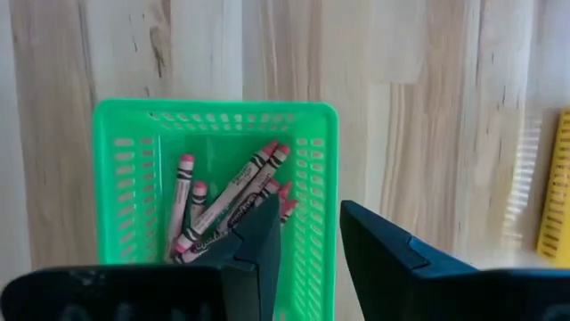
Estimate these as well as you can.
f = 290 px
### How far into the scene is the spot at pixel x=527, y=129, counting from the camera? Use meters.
0.231 m.

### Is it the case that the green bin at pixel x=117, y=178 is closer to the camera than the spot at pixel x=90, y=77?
Yes.

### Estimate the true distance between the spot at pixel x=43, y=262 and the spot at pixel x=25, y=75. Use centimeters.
11.5 cm.

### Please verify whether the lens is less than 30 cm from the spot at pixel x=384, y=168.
Yes.

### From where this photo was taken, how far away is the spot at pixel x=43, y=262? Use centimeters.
18.1 cm.

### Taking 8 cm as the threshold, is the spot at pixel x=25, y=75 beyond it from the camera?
Yes.

